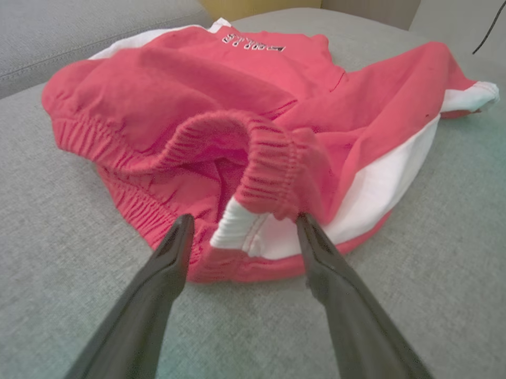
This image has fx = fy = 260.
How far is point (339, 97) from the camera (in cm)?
16.5
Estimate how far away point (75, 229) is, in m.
0.125
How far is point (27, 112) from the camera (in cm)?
19.8
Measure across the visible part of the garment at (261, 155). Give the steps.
Real size ≈ 18.4 cm
Opposite edges: (54, 133), (416, 172)
Apparent size = √((416 − 54)² + (172 − 133)²) = 364 px
